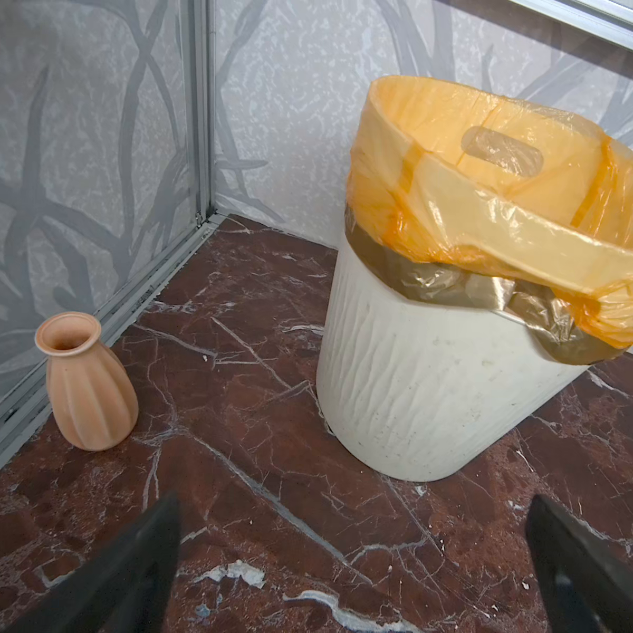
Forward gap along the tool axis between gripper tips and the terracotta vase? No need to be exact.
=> 16 centimetres
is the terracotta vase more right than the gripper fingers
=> nope
